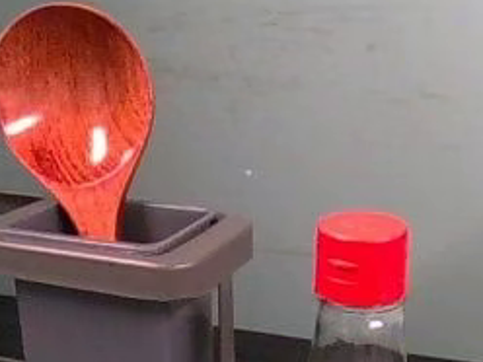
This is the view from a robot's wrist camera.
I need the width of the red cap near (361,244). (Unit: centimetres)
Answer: 2.7 centimetres
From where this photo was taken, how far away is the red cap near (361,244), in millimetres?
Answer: 224 millimetres
